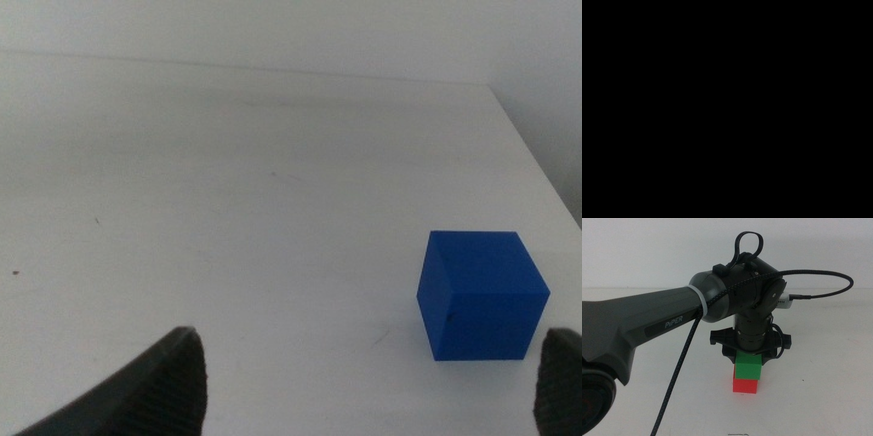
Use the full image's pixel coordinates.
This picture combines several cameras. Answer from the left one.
Measured along the approach axis, the fingertips are short of the blue cube at (481, 294) by 14.2 cm.
With the gripper as reference, the blue cube at (481, 294) sits to the right.
